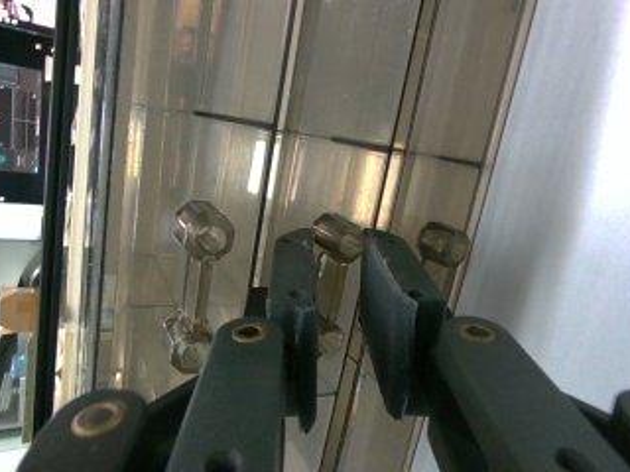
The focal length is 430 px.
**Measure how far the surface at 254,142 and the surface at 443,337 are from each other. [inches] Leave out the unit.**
1.9

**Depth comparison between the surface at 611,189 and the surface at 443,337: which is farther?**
surface at 611,189

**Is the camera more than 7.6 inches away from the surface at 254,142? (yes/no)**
No

